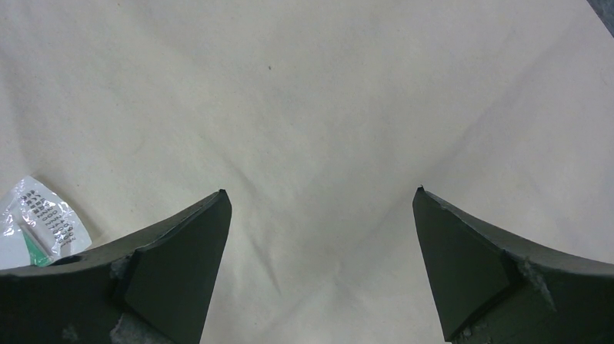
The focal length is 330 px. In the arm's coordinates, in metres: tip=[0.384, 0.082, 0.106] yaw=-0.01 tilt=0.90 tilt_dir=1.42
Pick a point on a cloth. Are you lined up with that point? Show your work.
Cloth: pixel (318, 94)
Spot straight below the gripper: (300, 184)
Error right in the picture: about 0.013 m
Error up in the picture: about 0.066 m
Picture right, in the arm's axes = (cos(yaw), sin(yaw)) = (cos(-0.01), sin(-0.01)) = (1.000, -0.010)
Picture up, in the arm's axes = (-sin(yaw), cos(yaw)) = (0.010, 1.000)
Move = error right * picture right + error up * picture up = 0.013 * (1.000, -0.010) + 0.066 * (0.010, 1.000) = (0.014, 0.066) m
Target = tip + move = (0.384, 0.082) + (0.014, 0.066) = (0.398, 0.148) m
Length of the move = sqrt(0.014^2 + 0.066^2) = 0.067 m
Lined up (within 0.02 m)? 0.067 >= 0.02, so no
